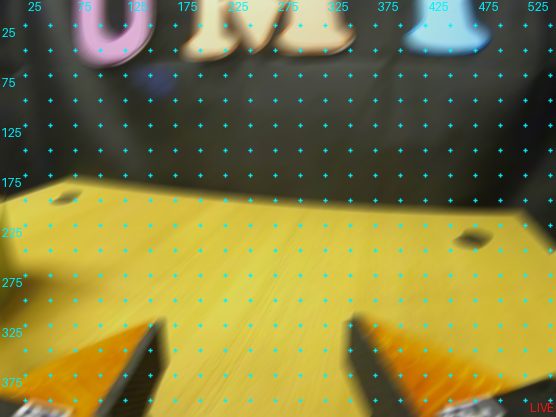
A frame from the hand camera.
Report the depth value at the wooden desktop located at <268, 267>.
46.7 cm
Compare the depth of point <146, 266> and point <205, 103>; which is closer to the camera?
Point <146, 266>
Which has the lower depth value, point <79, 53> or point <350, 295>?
Point <350, 295>
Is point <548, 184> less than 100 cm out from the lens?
Yes
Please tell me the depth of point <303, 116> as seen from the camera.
71.1 cm
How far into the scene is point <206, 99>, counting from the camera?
74.9 cm
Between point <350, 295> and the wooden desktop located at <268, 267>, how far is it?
11.5 cm
